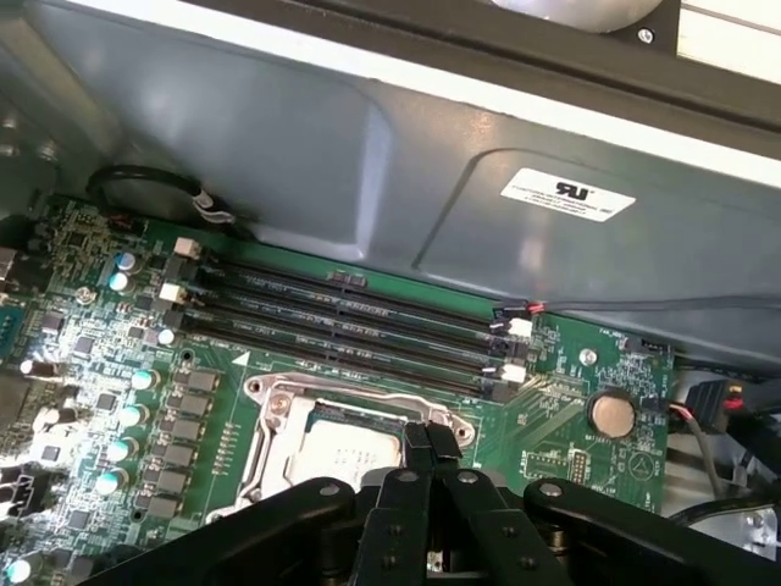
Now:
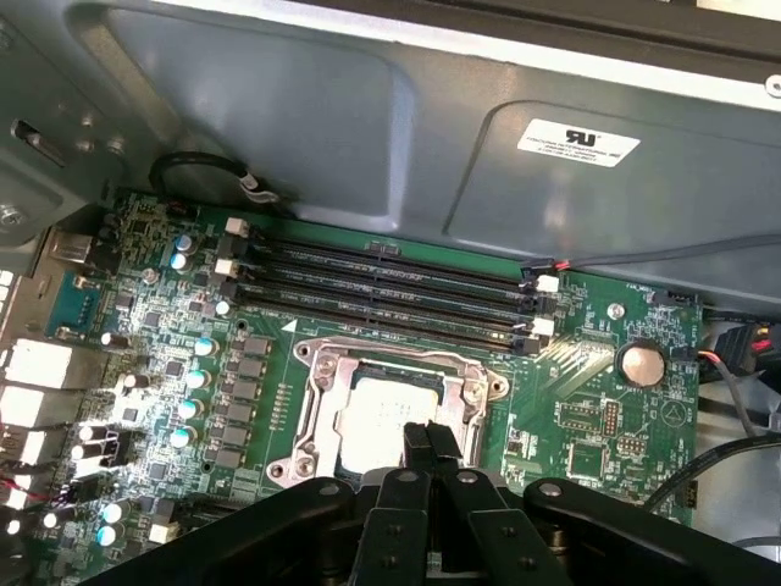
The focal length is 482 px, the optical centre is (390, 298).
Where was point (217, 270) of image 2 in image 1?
[163, 295]
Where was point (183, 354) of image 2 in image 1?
[118, 386]
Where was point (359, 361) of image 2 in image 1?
[315, 402]
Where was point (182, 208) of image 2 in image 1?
[126, 222]
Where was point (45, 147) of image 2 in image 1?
out of view
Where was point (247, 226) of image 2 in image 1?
[198, 248]
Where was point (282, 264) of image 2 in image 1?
[236, 290]
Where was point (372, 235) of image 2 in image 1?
[337, 263]
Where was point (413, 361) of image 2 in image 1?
[374, 404]
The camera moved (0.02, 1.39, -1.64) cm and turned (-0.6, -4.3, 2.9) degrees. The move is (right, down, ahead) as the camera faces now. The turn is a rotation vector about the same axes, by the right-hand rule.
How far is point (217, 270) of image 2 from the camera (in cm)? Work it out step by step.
Match in image 1: (163, 295)
Lens distortion: small
Corrected for the turn = (163, 295) rotated by (0.6, 4.3, -2.9) degrees = (206, 300)
Parallax in y = 300 − 270 = 30 px
Pixels from centre = 300 − 298 = 2 px
Depth = (focal length × move down − pixels from centre × move ahead) / parallax = (482 × 1.39 − 2 × (-1.64)) / 30 = (669.98 − (-3.28)) / 30 = 673.26 / 30 = 22.4 cm
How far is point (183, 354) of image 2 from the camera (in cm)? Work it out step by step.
Match in image 1: (118, 386)
Lens distortion: small
Corrected for the turn = (118, 386) rotated by (0.6, 4.3, -2.9) degrees = (169, 390)
Parallax in y = 390 − 354 = 36 px
Pixels from centre = 390 − 298 = 92 px
Depth = (focal length × move down − pixels from centre × move ahead) / parallax = (482 × 1.39 − 92 × (-1.64)) / 36 = (669.98 − (-150.88)) / 36 = 820.86 / 36 = 22.8 cm
